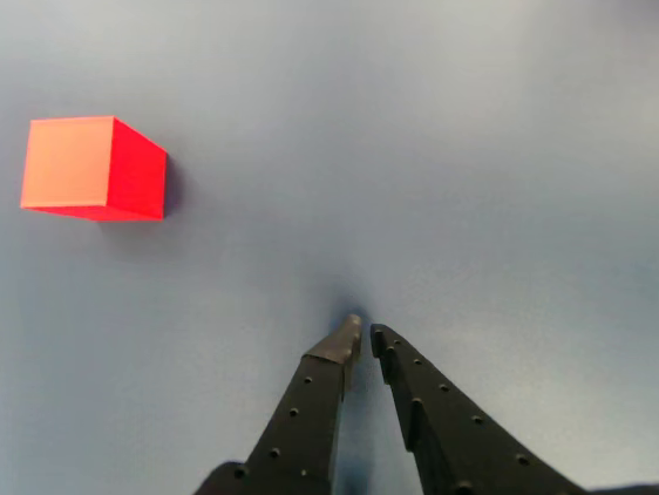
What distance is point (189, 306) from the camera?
13.9 cm

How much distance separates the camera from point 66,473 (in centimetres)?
13.2

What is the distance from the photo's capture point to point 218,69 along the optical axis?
0.15 metres

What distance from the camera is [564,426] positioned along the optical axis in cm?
13.6

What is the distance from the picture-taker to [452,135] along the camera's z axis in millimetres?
147

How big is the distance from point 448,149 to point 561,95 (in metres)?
0.07

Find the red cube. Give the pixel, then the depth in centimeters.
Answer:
(95,169), 11.0 centimeters

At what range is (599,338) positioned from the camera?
0.454 ft

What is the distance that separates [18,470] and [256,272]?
15.0 centimetres

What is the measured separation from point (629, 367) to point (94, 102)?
11.65 inches

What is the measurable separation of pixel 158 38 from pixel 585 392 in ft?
0.91

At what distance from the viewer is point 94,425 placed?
0.14m

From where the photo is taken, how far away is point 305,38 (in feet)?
0.49

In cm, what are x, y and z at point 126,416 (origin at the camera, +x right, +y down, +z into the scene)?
(-9.7, 8.1, 13.5)

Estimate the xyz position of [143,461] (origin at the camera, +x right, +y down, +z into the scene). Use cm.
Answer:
(-8.7, 10.0, 13.3)
